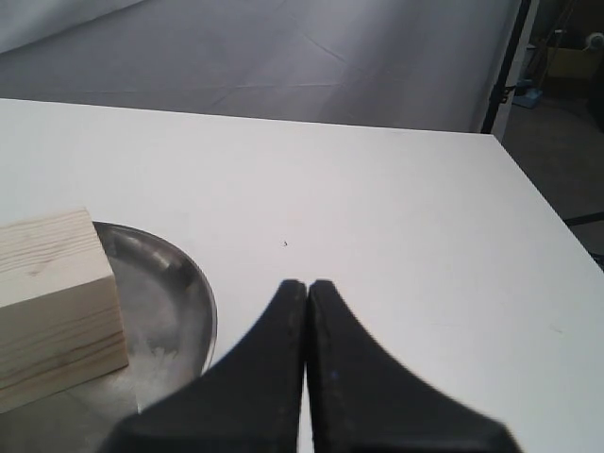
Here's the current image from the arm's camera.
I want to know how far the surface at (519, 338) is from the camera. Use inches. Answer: 14.0 in
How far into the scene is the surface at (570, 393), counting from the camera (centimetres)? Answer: 31.8 cm
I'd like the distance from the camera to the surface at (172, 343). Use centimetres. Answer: 32.4 cm
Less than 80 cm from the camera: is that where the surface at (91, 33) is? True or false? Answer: false
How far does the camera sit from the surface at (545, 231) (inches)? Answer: 18.9 in
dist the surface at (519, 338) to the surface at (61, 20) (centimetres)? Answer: 107.0 cm
